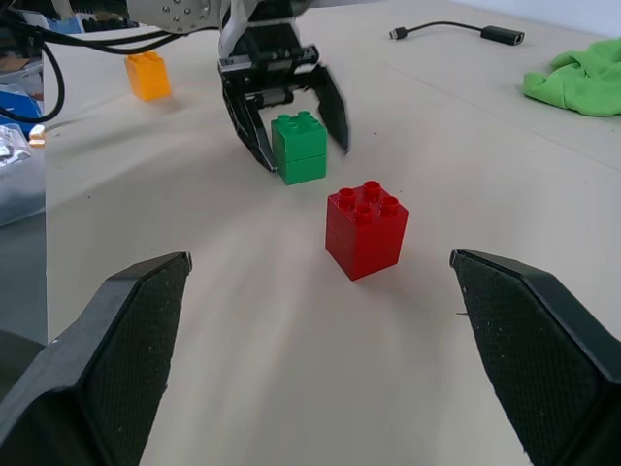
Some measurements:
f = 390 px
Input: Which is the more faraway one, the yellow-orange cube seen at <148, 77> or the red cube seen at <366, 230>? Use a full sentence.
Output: Measured from the camera, the farther of the yellow-orange cube seen at <148, 77> and the red cube seen at <366, 230> is the yellow-orange cube.
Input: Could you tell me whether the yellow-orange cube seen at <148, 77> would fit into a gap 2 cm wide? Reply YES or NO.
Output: NO
